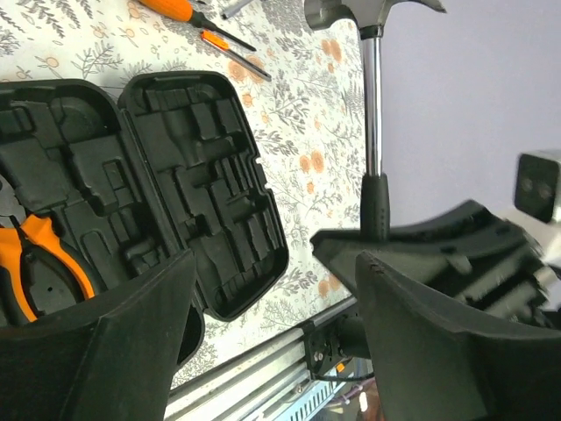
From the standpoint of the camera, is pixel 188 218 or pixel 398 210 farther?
pixel 398 210

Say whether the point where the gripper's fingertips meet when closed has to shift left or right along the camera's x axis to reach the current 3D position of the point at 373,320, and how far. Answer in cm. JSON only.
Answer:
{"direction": "right", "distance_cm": 3.7}

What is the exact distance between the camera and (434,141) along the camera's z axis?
743mm

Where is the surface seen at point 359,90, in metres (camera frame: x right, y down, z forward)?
(0.171, -0.275, 0.752)

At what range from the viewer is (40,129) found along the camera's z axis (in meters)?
0.258

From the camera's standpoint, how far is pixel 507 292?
199 millimetres

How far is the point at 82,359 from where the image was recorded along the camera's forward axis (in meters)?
0.065

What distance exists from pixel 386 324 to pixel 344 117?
62.2 centimetres

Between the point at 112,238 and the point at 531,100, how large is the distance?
2.443 feet

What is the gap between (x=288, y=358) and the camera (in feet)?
1.537

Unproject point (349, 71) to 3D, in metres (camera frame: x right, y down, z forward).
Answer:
(0.142, -0.305, 0.721)

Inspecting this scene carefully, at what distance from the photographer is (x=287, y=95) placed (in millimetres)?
535

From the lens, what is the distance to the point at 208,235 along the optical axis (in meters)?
0.360

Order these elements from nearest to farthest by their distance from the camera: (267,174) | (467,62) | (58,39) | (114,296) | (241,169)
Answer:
1. (114,296)
2. (58,39)
3. (241,169)
4. (267,174)
5. (467,62)

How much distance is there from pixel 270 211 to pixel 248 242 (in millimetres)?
51

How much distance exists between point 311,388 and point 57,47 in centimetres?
50.6

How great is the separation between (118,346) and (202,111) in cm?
32.1

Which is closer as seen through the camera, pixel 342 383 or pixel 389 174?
pixel 342 383

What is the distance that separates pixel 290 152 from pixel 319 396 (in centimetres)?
37.3

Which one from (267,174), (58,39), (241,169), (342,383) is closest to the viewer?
(58,39)

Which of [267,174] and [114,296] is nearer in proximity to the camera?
[114,296]

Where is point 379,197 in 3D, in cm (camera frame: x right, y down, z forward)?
(5.9, -1.1, 20.9)

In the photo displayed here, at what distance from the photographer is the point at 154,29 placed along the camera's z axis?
1.174ft

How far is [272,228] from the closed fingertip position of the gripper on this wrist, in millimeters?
279

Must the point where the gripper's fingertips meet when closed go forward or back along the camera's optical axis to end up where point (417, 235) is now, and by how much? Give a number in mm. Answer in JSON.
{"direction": "forward", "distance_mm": 85}

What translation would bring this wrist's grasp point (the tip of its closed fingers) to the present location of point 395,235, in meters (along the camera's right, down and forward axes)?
(0.081, -0.005, 0.084)

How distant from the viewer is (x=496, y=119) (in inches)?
26.42
